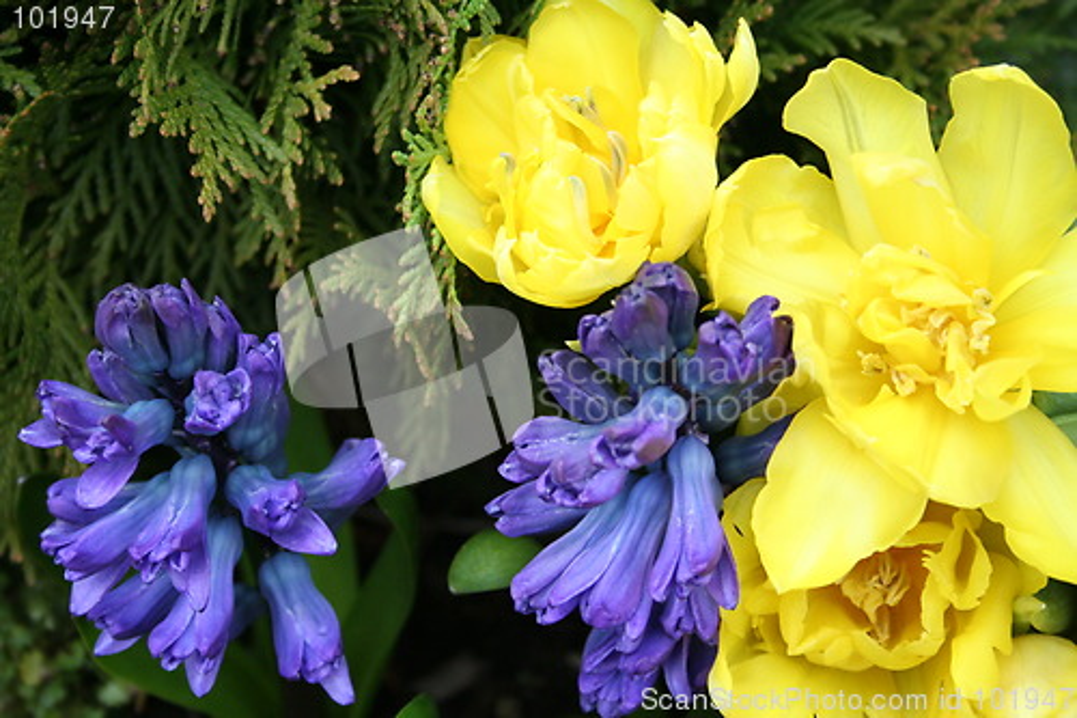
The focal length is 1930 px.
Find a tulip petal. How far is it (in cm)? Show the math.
Position in the image: (860, 128)
Edge pixels: (834, 61), (879, 240)
Span in pixels = sqrt((879 - 834)**2 + (240 - 61)**2) = 185 px
Real span ~ 5.1 cm
Distance = focal length * real span / span in pixels = 1930 * 5.1 / 185 = 53.2 cm
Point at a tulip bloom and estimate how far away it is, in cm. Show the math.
Position in the image: (888, 626)
Edge pixels: (720, 634), (1069, 643)
Span in pixels = sqrt((1069 - 720)**2 + (643 - 634)**2) = 349 px
Real span ~ 9.7 cm
Distance = focal length * real span / span in pixels = 1930 * 9.7 / 349 = 53.6 cm
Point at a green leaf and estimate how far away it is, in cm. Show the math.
Position in the image: (490, 561)
Edge pixels: (449, 578), (537, 542)
Span in pixels = sqrt((537 - 449)**2 + (578 - 542)**2) = 95 px
Real span ~ 2.9 cm
Distance = focal length * real span / span in pixels = 1930 * 2.9 / 95 = 58.9 cm
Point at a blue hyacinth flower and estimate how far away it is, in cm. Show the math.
Position in the image: (642, 484)
Edge pixels: (599, 712), (681, 272)
Span in pixels = sqrt((681 - 599)**2 + (712 - 272)**2) = 448 px
Real span ~ 12.0 cm
Distance = focal length * real span / span in pixels = 1930 * 12.0 / 448 = 51.7 cm
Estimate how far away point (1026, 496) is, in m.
0.506
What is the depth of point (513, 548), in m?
0.584
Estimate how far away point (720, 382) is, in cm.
51.1
